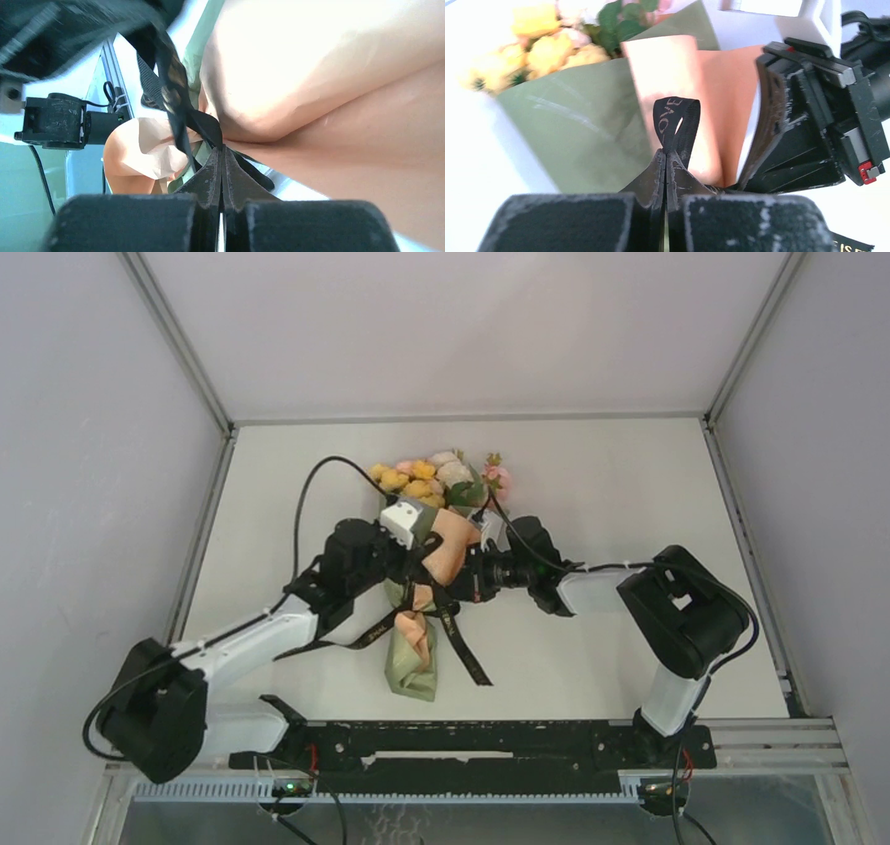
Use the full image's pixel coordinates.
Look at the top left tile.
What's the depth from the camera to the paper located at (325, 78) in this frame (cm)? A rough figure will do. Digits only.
11

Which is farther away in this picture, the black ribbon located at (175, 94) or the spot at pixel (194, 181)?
black ribbon located at (175, 94)

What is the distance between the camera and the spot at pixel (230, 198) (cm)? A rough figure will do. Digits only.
7

